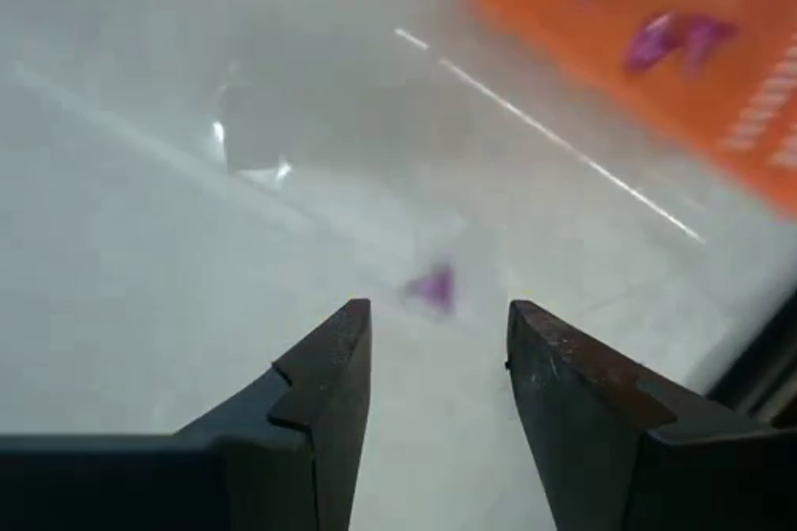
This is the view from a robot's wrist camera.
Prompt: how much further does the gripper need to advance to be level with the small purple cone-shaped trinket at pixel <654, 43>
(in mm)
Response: 129 mm

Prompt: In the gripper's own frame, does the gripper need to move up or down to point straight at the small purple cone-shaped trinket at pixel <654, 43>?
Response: up

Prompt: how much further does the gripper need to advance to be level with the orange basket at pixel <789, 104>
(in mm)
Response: 115 mm

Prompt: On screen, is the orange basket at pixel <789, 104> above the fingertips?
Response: yes

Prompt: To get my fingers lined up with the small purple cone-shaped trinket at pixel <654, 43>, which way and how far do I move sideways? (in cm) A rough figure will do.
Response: right: 9 cm

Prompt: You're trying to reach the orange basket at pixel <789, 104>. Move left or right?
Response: right

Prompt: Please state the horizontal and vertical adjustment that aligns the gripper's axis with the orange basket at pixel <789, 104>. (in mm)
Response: right: 143 mm, up: 35 mm

